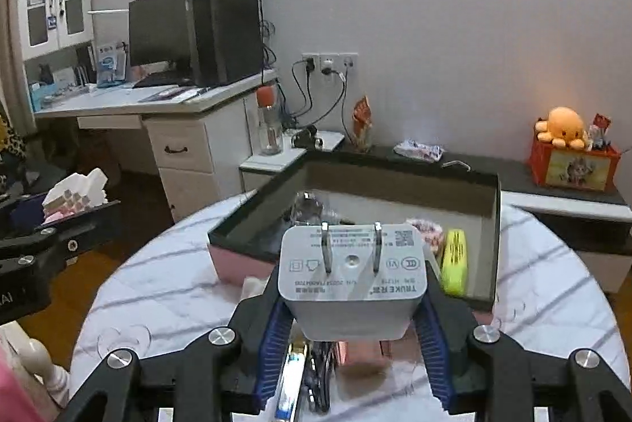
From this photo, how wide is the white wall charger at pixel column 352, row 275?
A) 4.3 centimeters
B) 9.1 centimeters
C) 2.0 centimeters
A) 4.3 centimeters
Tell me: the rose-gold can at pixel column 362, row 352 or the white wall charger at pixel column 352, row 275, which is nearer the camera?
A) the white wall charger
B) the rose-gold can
A) the white wall charger
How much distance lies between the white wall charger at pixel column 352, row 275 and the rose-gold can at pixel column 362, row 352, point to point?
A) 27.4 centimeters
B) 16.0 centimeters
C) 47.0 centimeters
B) 16.0 centimeters
